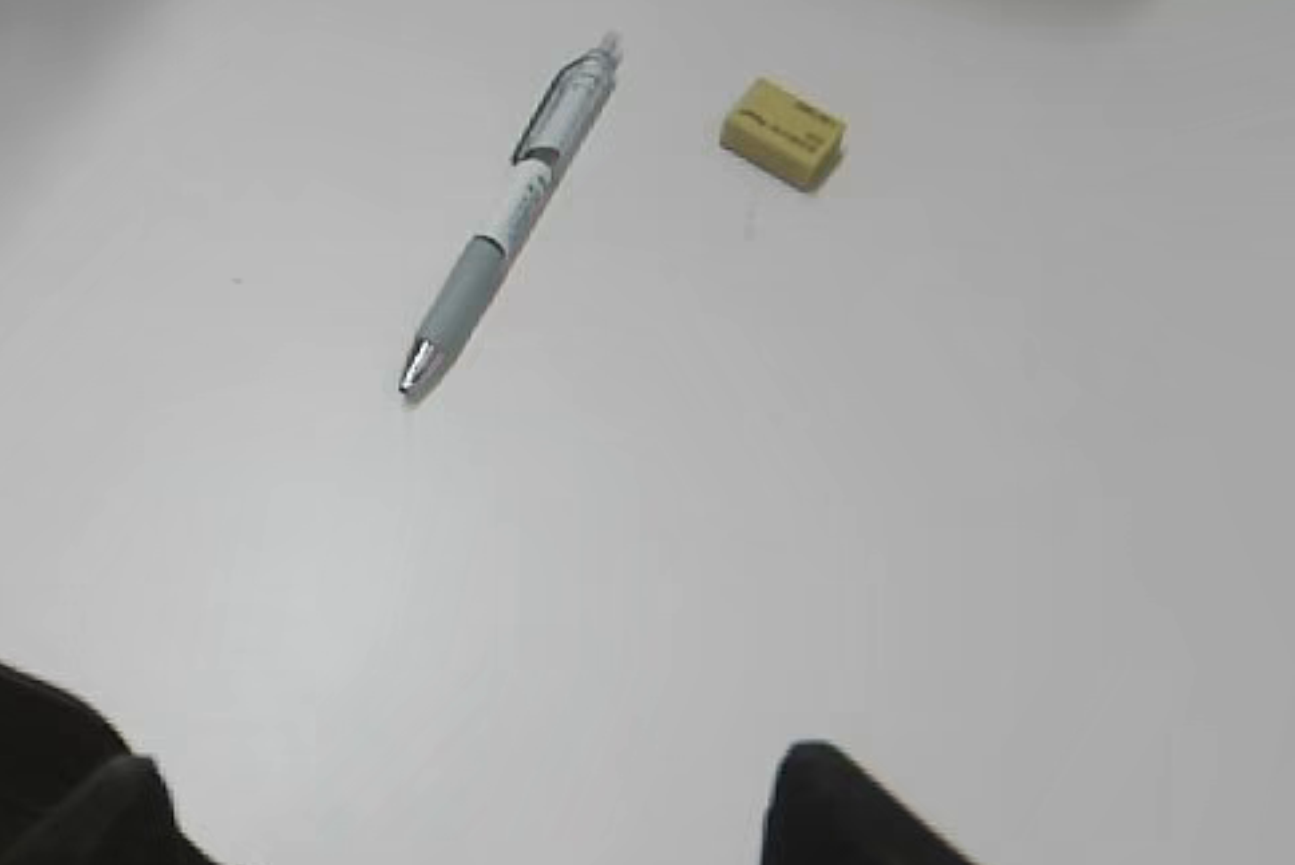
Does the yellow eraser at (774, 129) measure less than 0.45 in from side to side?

no

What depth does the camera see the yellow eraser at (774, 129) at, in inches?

15.5 in or so.

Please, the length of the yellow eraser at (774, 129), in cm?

About 3.4 cm.

